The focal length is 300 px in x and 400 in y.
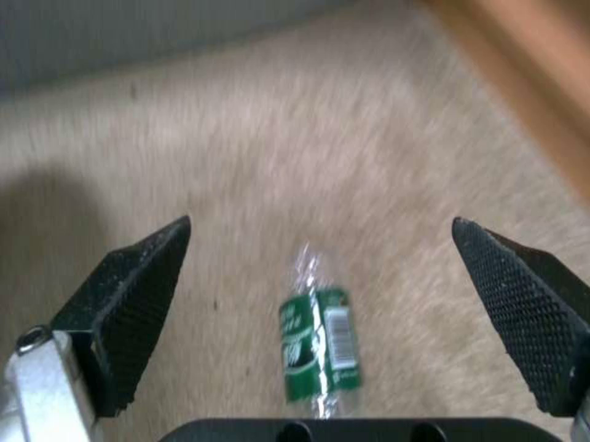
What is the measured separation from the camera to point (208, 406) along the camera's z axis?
253 mm

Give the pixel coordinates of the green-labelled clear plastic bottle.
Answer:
(320, 346)

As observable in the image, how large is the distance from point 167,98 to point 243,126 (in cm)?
10.6

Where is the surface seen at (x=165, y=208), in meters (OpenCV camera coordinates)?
(-0.142, -0.011, 0.323)

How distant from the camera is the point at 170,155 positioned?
1.147 feet

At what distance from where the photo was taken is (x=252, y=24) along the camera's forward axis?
43.6 cm

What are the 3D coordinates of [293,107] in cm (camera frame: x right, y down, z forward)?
(-0.3, -11.0, 38.1)

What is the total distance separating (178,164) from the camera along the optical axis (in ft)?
1.131

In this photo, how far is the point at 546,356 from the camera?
0.080 m

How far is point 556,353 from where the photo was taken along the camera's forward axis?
0.077 m

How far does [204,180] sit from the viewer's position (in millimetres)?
337

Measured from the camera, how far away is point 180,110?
37.4cm

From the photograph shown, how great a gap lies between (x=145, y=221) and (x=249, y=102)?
16.5cm
